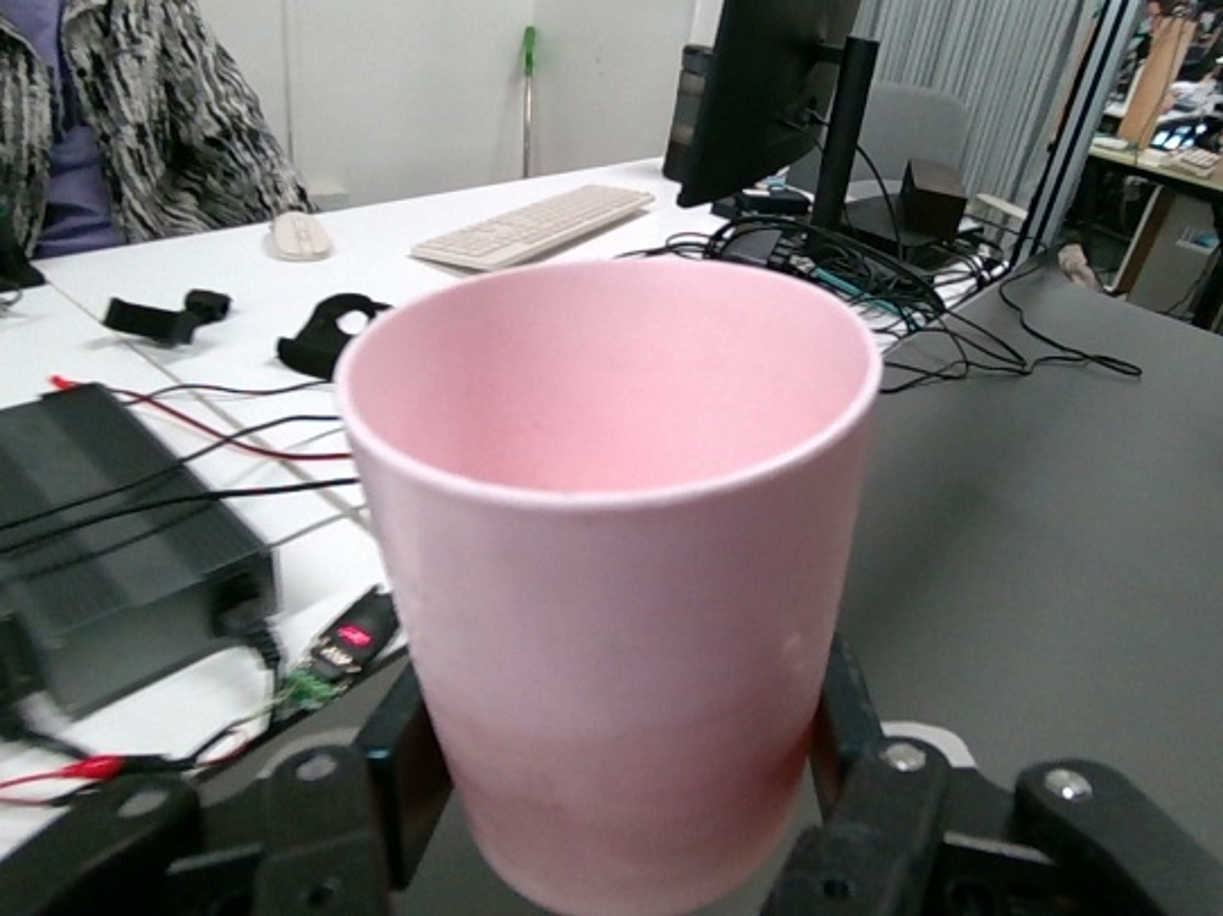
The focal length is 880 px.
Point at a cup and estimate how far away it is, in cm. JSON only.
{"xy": [617, 511], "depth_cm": 8.3}
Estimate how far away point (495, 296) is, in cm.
13.4
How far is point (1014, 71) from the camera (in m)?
2.354
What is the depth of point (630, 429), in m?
0.149
